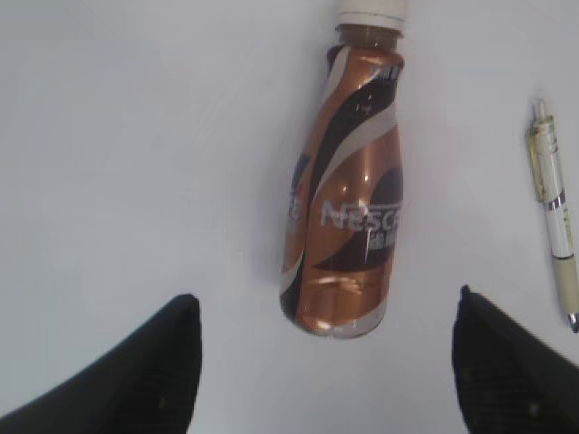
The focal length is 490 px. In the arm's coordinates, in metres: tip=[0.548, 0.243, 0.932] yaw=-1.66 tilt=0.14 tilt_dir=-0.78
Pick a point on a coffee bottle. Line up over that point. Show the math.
Coffee bottle: pixel (348, 192)
Spot straight below the gripper: (303, 204)
Gap right in the image ≈ 0.020 m
Gap up in the image ≈ 0.007 m
Image right, in the arm's axes = (cos(yaw), sin(yaw)) = (cos(-1.66), sin(-1.66)) = (-0.089, -0.996)
Image up, in the arm's axes = (-sin(yaw), cos(yaw)) = (0.996, -0.089)
Move = gap right × image right + gap up × image up = 0.020 × (-0.089, -0.996) + 0.007 × (0.996, -0.089) = (0.005, -0.021) m
Goal = tip + move = (0.548, 0.243) + (0.005, -0.021) = (0.553, 0.222) m
Distance to move = √(0.005² + (-0.021)²) = 0.022 m
Already lined up (within 0.02 m)? 0.022 ≥ 0.02, so no
